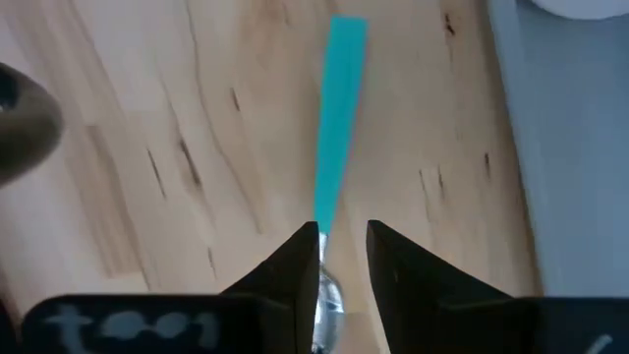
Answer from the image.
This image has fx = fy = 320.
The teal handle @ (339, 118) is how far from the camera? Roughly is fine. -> 17 cm
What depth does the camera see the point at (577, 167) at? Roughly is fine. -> 18 cm
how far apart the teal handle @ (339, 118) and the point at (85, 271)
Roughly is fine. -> 19 cm
